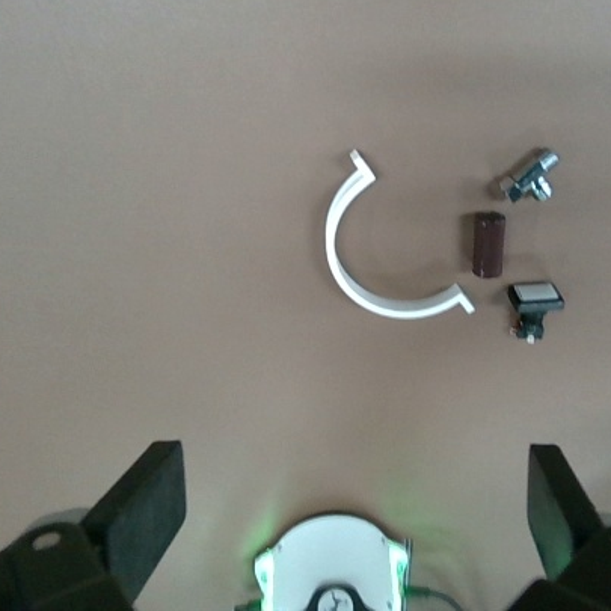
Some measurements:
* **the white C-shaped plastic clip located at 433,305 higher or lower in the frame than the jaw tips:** higher
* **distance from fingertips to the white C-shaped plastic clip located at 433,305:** 43.0 cm
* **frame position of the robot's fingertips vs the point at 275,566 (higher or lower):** higher
